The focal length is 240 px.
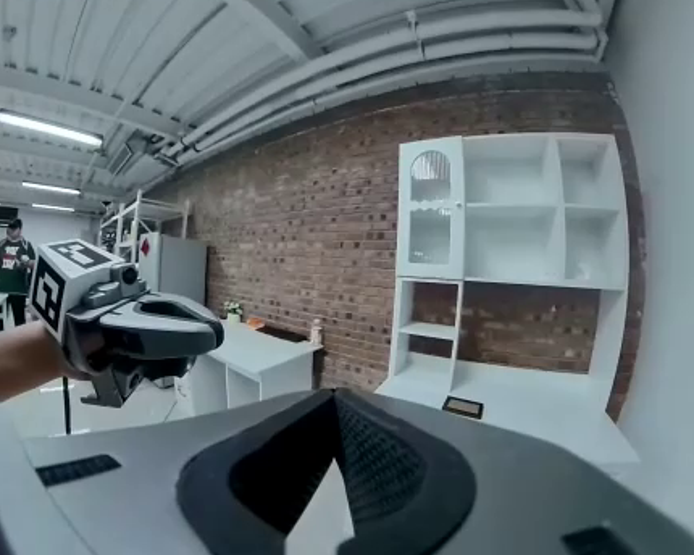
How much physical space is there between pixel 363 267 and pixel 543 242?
1032 millimetres

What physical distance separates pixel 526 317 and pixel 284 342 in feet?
4.997

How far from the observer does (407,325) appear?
1.242 metres

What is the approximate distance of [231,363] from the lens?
50.14 inches

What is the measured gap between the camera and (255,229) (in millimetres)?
2069

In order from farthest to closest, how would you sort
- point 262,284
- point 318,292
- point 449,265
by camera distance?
point 262,284 > point 318,292 > point 449,265

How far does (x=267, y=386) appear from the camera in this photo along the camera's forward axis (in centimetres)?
124.7

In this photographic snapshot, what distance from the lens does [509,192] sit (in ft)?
3.605

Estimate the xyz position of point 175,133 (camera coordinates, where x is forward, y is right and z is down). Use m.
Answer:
(2.226, -2.015, -1.694)

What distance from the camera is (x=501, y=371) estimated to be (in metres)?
1.108

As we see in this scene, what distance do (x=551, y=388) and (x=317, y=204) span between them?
6.042 feet

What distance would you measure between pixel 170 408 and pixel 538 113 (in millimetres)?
3473

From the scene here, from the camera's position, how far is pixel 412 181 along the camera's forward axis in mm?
1096

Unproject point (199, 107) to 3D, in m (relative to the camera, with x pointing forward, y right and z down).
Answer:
(2.022, -1.573, -1.822)

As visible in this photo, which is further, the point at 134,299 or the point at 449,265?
the point at 449,265

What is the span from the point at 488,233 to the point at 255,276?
5.907 feet

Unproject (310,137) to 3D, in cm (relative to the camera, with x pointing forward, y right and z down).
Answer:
(178.4, -28.7, -112.6)

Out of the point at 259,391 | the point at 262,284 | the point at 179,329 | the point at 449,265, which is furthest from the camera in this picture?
the point at 262,284

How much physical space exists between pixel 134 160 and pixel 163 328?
398.9 centimetres

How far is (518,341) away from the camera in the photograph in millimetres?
1144

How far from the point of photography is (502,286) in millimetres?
1190

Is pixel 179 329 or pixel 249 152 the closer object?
pixel 179 329

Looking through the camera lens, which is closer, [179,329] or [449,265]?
[179,329]
